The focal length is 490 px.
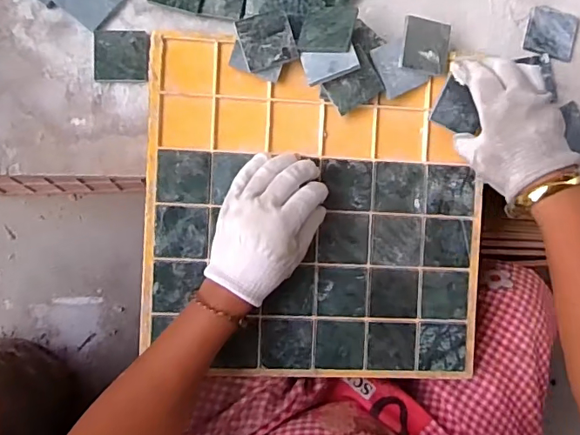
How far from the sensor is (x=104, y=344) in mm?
880

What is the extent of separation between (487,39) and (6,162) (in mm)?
484

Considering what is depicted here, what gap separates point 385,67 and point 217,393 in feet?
1.135

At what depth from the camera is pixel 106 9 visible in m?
0.472

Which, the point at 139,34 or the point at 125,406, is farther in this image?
the point at 139,34

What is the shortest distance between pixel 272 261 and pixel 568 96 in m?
0.349

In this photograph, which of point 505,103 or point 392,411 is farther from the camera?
point 392,411

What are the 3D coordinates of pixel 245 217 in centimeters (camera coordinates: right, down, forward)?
(-3.8, 0.0, 41.7)

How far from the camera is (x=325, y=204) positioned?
464 mm

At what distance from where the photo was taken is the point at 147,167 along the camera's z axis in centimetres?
46.3

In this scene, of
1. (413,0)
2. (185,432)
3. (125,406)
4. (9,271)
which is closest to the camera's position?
(125,406)

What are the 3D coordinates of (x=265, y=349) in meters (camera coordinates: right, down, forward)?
(-0.024, 0.127, 0.470)

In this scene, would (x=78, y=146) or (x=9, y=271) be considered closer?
(x=78, y=146)

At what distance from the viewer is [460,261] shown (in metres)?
0.482

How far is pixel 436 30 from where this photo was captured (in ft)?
1.532

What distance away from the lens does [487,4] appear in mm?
503

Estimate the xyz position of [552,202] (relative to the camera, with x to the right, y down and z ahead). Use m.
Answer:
(0.199, -0.012, 0.371)

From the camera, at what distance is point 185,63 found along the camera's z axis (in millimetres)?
464

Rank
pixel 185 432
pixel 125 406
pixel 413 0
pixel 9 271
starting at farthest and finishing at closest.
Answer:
pixel 9 271 → pixel 413 0 → pixel 185 432 → pixel 125 406

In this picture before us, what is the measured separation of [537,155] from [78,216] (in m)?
0.789

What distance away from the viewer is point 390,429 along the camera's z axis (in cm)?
48.3

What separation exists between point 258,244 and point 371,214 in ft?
0.411
